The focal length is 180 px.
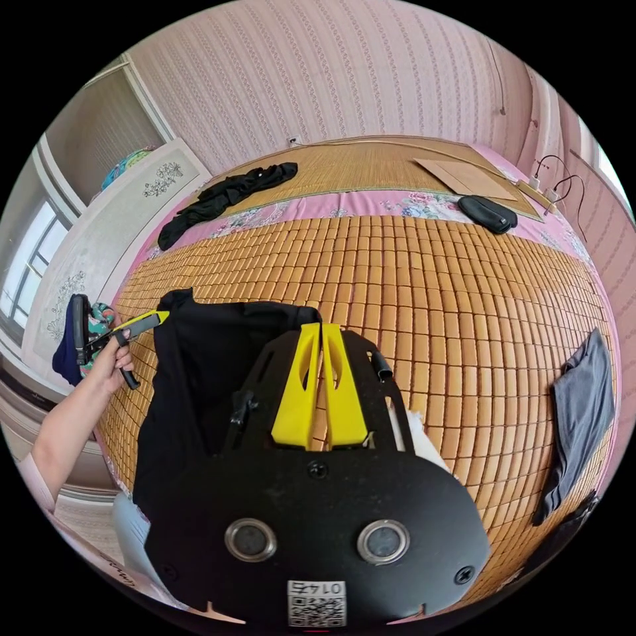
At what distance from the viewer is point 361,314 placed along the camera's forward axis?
0.297 metres

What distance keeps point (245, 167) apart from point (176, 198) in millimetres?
624

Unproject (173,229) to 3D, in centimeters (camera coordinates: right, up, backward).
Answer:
(-74.9, 48.2, -70.5)

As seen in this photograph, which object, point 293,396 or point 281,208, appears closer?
point 293,396

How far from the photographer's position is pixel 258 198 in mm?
645

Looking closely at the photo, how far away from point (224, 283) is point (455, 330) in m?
0.504

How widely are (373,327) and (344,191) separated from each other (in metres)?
0.480

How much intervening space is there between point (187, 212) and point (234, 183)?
28.3 centimetres

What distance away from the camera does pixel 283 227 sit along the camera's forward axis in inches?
18.49

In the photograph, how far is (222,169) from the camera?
1208 millimetres

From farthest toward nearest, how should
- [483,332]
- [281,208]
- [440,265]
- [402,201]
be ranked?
[281,208], [402,201], [440,265], [483,332]

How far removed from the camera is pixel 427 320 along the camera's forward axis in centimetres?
26.5

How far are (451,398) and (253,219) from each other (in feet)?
2.333

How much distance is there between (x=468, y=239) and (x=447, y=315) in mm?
224

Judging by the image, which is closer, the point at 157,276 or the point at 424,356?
the point at 424,356

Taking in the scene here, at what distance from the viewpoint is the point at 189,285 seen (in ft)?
1.594

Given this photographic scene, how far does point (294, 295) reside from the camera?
35.1 cm

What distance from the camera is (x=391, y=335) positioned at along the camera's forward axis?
27.1 cm

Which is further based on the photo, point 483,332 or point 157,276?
point 157,276

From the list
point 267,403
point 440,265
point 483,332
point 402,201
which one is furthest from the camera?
point 402,201

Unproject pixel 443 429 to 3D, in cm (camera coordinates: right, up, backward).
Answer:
(16.8, -14.3, -19.2)

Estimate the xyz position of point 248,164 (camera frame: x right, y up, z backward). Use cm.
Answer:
(-55.1, 124.7, -107.8)

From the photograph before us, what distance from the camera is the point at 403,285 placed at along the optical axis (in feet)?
0.994
